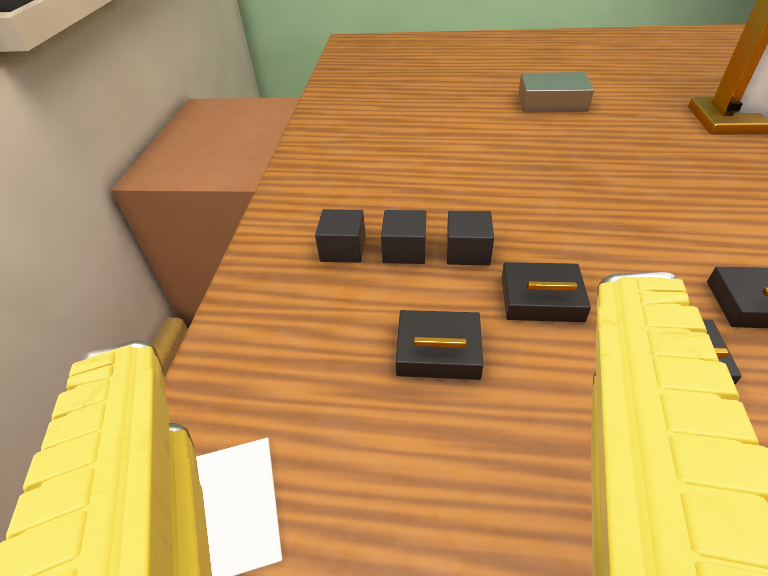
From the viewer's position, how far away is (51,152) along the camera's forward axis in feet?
3.079

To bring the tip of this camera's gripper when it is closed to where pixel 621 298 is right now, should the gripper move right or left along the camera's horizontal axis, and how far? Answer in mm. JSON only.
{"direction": "right", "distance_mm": 59}

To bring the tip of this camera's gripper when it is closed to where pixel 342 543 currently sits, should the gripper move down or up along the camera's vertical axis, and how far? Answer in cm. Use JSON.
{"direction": "down", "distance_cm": 20.0}

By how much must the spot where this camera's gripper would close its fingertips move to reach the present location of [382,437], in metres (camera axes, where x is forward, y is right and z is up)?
(0.350, -0.001, -0.128)

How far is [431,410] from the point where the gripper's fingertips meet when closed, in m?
0.388

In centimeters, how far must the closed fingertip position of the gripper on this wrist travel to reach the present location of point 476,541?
34.9

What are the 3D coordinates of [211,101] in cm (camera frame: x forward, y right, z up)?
(141.1, -50.3, 54.4)

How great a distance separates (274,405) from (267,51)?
1.767 m

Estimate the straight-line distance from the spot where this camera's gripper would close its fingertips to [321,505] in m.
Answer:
0.358

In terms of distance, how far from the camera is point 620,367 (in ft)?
0.315

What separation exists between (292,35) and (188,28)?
511 millimetres

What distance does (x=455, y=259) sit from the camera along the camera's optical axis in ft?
2.180

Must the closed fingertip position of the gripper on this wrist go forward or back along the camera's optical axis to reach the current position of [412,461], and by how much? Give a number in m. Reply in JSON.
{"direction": "forward", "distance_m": 0.331}

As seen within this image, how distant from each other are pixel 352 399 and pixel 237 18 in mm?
1761

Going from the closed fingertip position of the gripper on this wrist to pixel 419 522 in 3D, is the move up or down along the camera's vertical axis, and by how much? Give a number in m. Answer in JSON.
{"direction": "down", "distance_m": 0.186}

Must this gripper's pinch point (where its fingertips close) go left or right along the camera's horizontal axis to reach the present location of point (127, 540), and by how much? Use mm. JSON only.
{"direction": "left", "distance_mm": 39}

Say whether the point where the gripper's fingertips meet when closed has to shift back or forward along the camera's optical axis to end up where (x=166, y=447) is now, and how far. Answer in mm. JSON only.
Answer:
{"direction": "back", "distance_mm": 36}

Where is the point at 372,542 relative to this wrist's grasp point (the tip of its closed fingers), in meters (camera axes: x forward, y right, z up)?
(0.280, -0.010, -0.199)

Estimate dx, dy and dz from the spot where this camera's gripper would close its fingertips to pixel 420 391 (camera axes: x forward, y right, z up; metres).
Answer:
(0.387, 0.041, -0.089)

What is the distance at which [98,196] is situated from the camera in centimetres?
107.3
